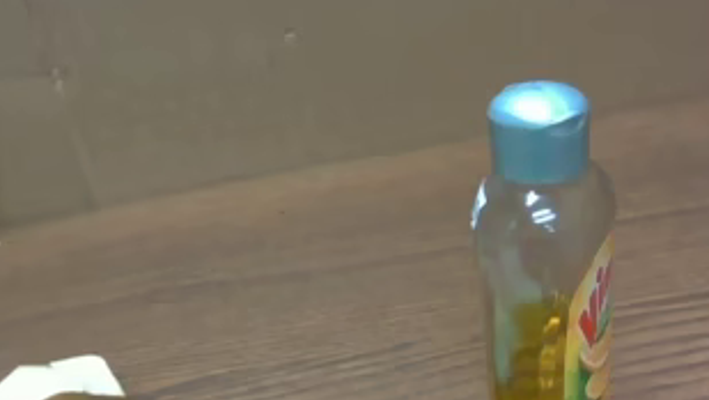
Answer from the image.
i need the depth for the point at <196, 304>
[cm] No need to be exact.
about 46 centimeters
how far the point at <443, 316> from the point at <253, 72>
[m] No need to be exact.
about 0.27 meters
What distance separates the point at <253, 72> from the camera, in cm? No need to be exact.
about 59 centimeters
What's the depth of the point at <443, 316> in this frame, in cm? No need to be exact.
about 42 centimeters
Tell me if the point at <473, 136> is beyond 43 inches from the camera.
no
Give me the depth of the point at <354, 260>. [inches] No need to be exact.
about 19 inches
